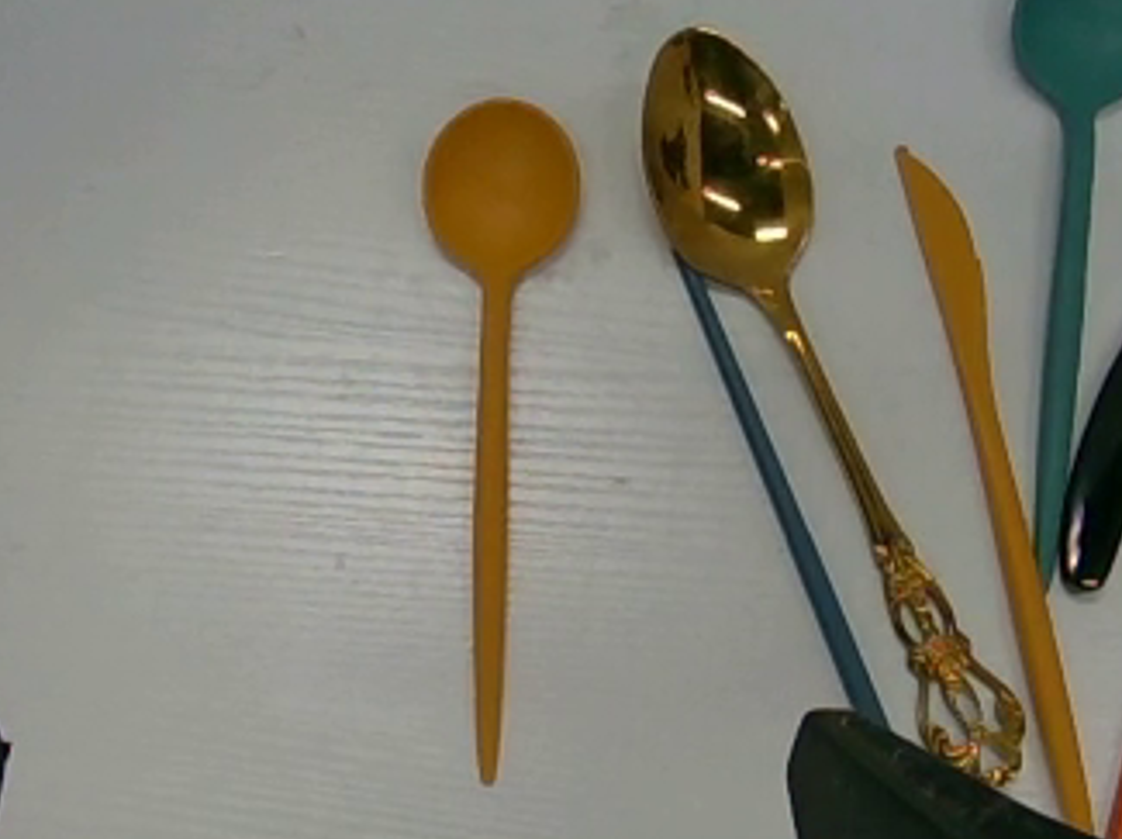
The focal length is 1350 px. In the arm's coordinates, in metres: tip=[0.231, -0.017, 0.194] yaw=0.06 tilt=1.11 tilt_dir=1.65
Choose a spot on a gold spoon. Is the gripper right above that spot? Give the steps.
Gold spoon: pixel (719, 143)
Spot straight below the gripper: (455, 819)
Error right in the image: about 0.067 m
Error up in the image: about 0.166 m
Image right, in the arm's axes = (cos(yaw), sin(yaw)) = (cos(0.06), sin(0.06)) = (0.998, 0.060)
Image up, in the arm's axes = (-sin(yaw), cos(yaw)) = (-0.060, 0.998)
Move = error right * image right + error up * image up = 0.067 * (0.998, 0.060) + 0.166 * (-0.060, 0.998) = (0.057, 0.170) m
Target = tip + move = (0.231, -0.017) + (0.057, 0.170) = (0.288, 0.153) m
Distance to move = sqrt(0.057^2 + 0.170^2) = 0.179 m
Lined up (within 0.02 m)? 0.179 >= 0.02, so no
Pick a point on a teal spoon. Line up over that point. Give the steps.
Teal spoon: pixel (1096, 8)
Spot straight below the gripper: (455, 819)
Error right in the image: about 0.168 m
Error up in the image: about 0.208 m
Image right, in the arm's axes = (cos(yaw), sin(yaw)) = (cos(0.06), sin(0.06)) = (0.998, 0.060)
Image up, in the arm's axes = (-sin(yaw), cos(yaw)) = (-0.060, 0.998)
Move = error right * image right + error up * image up = 0.168 * (0.998, 0.060) + 0.208 * (-0.060, 0.998) = (0.155, 0.218) m
Target = tip + move = (0.231, -0.017) + (0.155, 0.218) = (0.386, 0.201) m
Distance to move = sqrt(0.155^2 + 0.218^2) = 0.267 m
Lined up before moving (within 0.02 m)? 0.267 >= 0.02, so no
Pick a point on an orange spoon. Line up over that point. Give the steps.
Orange spoon: pixel (505, 164)
Spot straight below the gripper: (455, 819)
Error right in the image: about 0.013 m
Error up in the image: about 0.168 m
Image right, in the arm's axes = (cos(yaw), sin(yaw)) = (cos(0.06), sin(0.06)) = (0.998, 0.060)
Image up, in the arm's axes = (-sin(yaw), cos(yaw)) = (-0.060, 0.998)
Move = error right * image right + error up * image up = 0.013 * (0.998, 0.060) + 0.168 * (-0.060, 0.998) = (0.003, 0.168) m
Target = tip + move = (0.231, -0.017) + (0.003, 0.168) = (0.234, 0.151) m
Distance to move = sqrt(0.003^2 + 0.168^2) = 0.168 m
Lined up before moving (within 0.02 m)? 0.168 >= 0.02, so no
